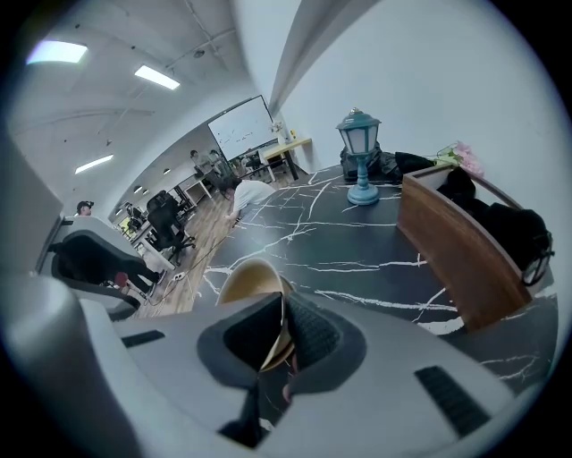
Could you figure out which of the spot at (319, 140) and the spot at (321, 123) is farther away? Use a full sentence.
Of the spot at (319, 140) and the spot at (321, 123), the one sitting further away is the spot at (319, 140).
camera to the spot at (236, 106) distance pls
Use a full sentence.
The camera is separated from the spot at (236, 106) by 1.92 metres.
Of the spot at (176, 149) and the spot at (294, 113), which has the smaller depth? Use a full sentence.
Measured from the camera, the closer of the spot at (176, 149) and the spot at (294, 113) is the spot at (294, 113).
